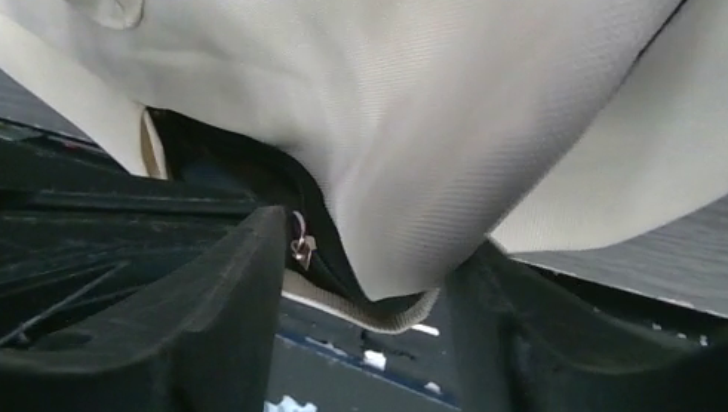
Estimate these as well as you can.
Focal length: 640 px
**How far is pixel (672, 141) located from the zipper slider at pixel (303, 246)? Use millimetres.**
105 mm

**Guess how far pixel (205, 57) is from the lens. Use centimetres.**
19.1 cm

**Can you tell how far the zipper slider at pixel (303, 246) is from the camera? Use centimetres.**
19.1 cm

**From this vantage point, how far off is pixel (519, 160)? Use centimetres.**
11.3 cm

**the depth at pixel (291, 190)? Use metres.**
0.200 m

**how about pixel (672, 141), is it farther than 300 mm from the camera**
no

